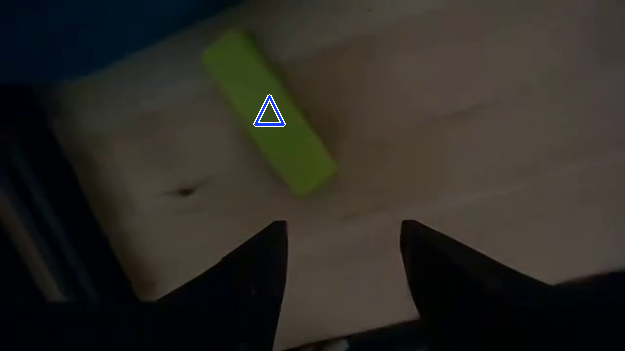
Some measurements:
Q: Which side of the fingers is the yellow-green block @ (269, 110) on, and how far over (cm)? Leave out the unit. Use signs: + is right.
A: -3.2
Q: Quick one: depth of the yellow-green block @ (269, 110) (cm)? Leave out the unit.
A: 15.2
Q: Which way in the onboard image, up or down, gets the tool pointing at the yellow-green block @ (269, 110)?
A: up
